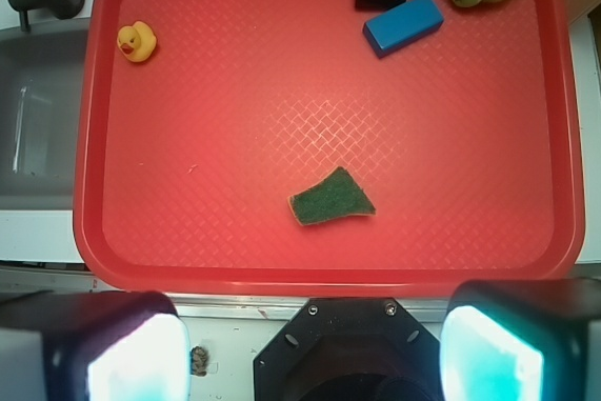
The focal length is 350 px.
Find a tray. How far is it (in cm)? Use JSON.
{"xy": [246, 109], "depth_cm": 30.5}
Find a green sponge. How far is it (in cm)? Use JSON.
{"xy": [331, 197], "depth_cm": 26.1}
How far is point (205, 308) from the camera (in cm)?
28.8
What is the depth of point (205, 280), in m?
0.283
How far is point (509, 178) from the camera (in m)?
0.289
